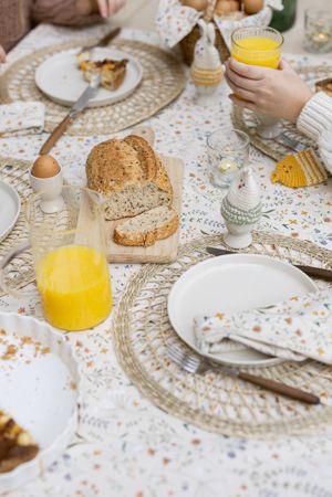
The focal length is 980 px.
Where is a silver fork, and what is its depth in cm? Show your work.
Pixel: (259, 381)
Edge pixels: (167, 352), (319, 401)
Apparent size = √((319 − 167)² + (401 − 352)²) = 160 px
Physical size ≈ 19.4 cm
Distance = focal length × physical size ÷ apparent size = 980 × 19.4 ÷ 160 = 118.8 cm
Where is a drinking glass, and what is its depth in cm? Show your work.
Pixel: (262, 56)
Edge pixels: (253, 27), (270, 137)
Apparent size = √((270 − 253)² + (137 − 27)²) = 111 px
Physical size ≈ 17.9 cm
Distance = focal length × physical size ÷ apparent size = 980 × 17.9 ÷ 111 = 158.0 cm
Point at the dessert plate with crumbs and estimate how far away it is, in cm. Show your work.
Pixel: (74, 83)
Edge pixels: (34, 78), (142, 75)
Apparent size = √((142 − 34)² + (78 − 75)²) = 108 px
Physical size ≈ 19.5 cm
Distance = focal length × physical size ÷ apparent size = 980 × 19.5 ÷ 108 = 176.9 cm
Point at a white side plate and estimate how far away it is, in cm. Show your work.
Pixel: (232, 296)
Edge pixels: (169, 318), (303, 273)
Apparent size = √((303 − 169)² + (318 − 273)²) = 141 px
Physical size ≈ 18.7 cm
Distance = focal length × physical size ÷ apparent size = 980 × 18.7 ÷ 141 = 130.0 cm
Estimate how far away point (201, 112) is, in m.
1.704
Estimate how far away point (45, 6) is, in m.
1.955
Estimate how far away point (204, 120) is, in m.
1.679
